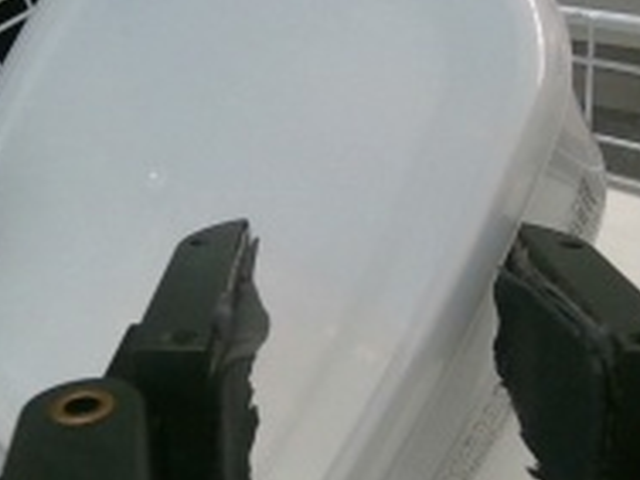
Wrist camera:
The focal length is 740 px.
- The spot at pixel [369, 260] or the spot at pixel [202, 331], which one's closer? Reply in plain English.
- Between the spot at pixel [369, 260] and the spot at pixel [202, 331], the nearer to the camera turns out to be the spot at pixel [202, 331].
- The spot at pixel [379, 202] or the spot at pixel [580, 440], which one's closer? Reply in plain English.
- Between the spot at pixel [379, 202] and the spot at pixel [580, 440], the nearer to the camera turns out to be the spot at pixel [580, 440].
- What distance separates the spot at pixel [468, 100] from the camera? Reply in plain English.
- The distance from the camera to the spot at pixel [468, 100] is 130 mm.
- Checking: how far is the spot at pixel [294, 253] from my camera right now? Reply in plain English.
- Seen from the camera, the spot at pixel [294, 253] lies at a depth of 145 mm.
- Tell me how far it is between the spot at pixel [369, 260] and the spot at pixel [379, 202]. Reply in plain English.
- Between the spot at pixel [369, 260] and the spot at pixel [379, 202], the distance is 12 mm.
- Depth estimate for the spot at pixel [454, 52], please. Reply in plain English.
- The camera is separated from the spot at pixel [454, 52] by 138 mm.
